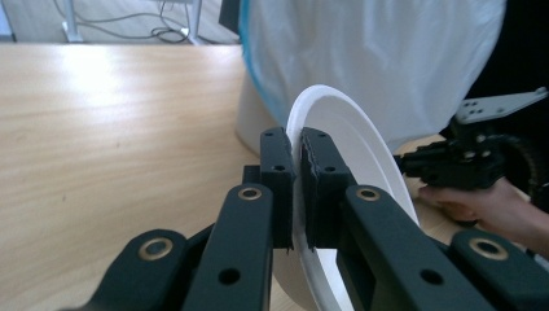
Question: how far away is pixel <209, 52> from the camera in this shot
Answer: Approximately 54.1 cm

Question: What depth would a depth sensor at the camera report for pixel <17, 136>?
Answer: Approximately 27.0 cm

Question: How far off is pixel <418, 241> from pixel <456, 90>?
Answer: Approximately 22.7 cm

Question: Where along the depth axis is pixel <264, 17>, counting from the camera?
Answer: Approximately 24.1 cm

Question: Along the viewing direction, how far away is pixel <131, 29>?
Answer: Approximately 193.1 cm

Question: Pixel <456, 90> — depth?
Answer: Approximately 23.5 cm

